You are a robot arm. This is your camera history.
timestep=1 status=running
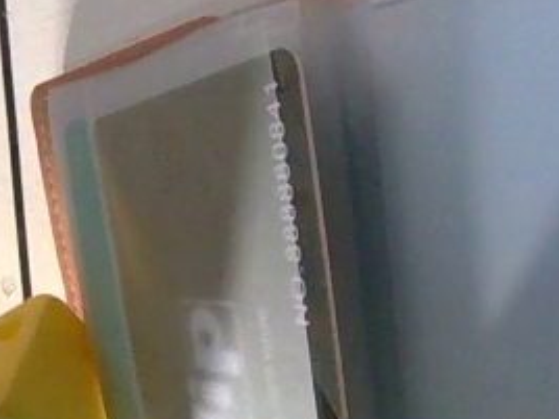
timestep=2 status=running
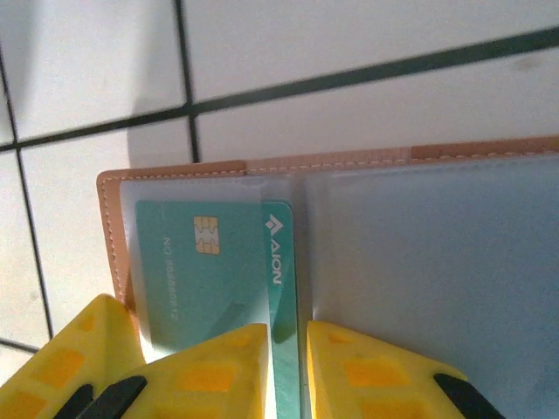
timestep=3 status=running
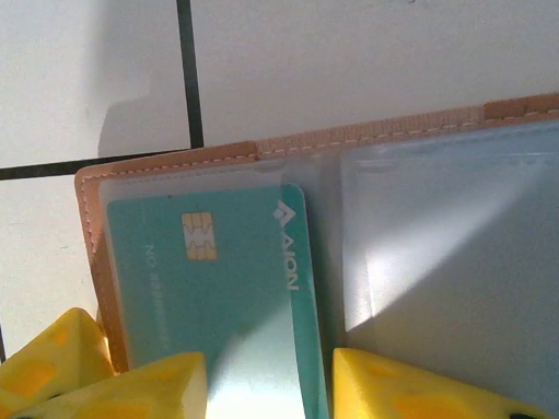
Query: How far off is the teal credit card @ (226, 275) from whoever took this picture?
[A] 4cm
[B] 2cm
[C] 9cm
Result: [C]
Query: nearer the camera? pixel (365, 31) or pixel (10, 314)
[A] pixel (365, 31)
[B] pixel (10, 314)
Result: [A]
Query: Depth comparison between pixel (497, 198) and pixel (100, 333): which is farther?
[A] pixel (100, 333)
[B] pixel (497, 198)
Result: [A]
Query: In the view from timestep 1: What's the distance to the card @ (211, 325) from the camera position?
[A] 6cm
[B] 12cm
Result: [B]
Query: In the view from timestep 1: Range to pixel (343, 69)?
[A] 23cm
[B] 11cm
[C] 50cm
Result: [B]
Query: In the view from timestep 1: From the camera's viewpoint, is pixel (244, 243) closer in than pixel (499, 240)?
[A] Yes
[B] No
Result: [B]
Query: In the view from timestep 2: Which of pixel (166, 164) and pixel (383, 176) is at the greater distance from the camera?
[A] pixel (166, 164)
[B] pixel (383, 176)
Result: [A]
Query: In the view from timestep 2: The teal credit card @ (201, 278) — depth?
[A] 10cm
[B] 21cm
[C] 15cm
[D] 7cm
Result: [A]
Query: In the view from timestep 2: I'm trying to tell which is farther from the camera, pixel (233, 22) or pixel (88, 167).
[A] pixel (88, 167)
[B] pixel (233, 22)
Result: [A]
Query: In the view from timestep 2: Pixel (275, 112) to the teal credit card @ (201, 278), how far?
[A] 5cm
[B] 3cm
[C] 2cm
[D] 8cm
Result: [A]
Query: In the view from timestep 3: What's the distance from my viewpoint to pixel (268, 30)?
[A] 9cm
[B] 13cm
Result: [A]
